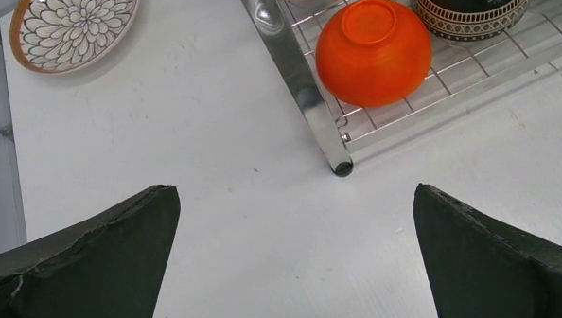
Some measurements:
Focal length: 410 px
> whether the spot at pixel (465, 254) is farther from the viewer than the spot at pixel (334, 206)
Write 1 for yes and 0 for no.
0
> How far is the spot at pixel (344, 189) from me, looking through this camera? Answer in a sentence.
From where the picture was taken, the spot at pixel (344, 189) is about 0.420 m away.
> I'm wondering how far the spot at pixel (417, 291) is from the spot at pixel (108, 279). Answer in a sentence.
The Euclidean distance from the spot at pixel (108, 279) to the spot at pixel (417, 291) measures 0.335 m.
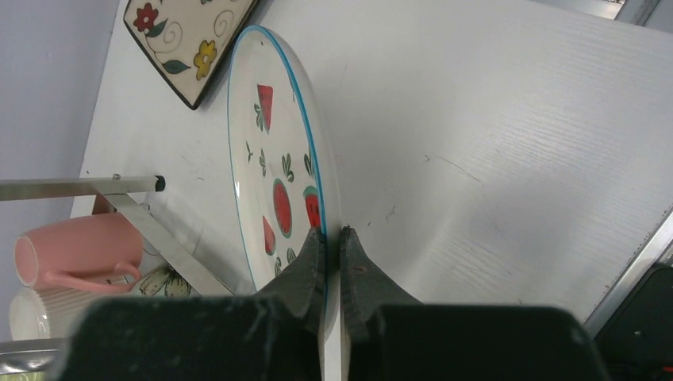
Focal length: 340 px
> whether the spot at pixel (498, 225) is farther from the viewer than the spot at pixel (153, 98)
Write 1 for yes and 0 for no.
0
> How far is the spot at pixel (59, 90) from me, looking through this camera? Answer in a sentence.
From where the picture was taken, the spot at pixel (59, 90) is about 0.542 m away.
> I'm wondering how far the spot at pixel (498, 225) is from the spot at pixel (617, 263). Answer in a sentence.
The Euclidean distance from the spot at pixel (617, 263) to the spot at pixel (498, 225) measures 0.079 m.
